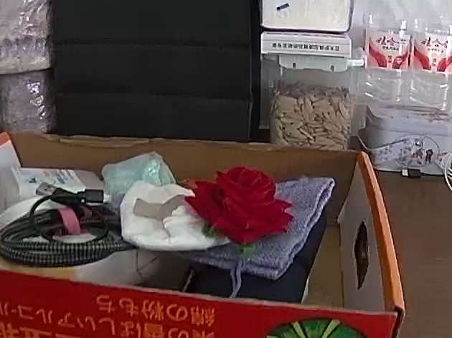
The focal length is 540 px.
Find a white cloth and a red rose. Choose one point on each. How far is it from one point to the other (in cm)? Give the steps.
White cloth: pixel (179, 230), depth ≈ 30.2 cm
Red rose: pixel (239, 204), depth ≈ 29.5 cm
Offset in the image plane ≈ 3.6 cm
Depth offset = 30.2 - 29.5 = 0.7 cm
Distance = sqrt(offset in the image plane^2 + depth offset^2) = sqrt(3.6^2 + 0.7^2) = 3.7 cm
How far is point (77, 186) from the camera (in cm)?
42.7
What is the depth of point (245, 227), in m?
0.292
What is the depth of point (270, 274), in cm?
29.2
